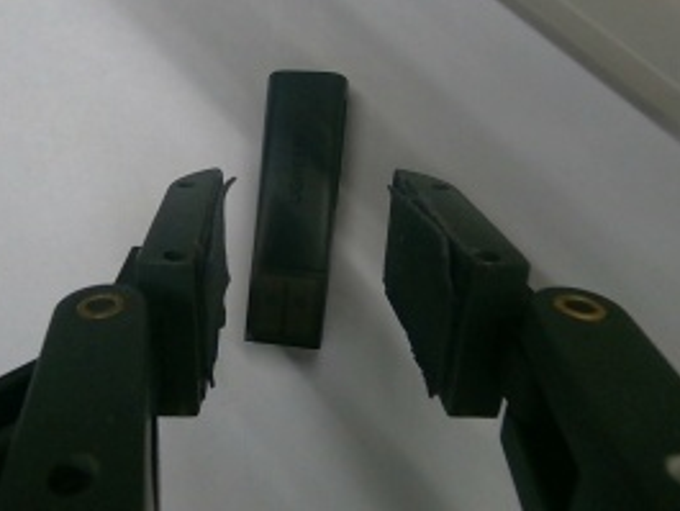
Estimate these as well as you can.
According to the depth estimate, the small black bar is 0.119 meters from the camera.
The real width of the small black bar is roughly 0.016 meters.
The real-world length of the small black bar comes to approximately 0.060 meters.
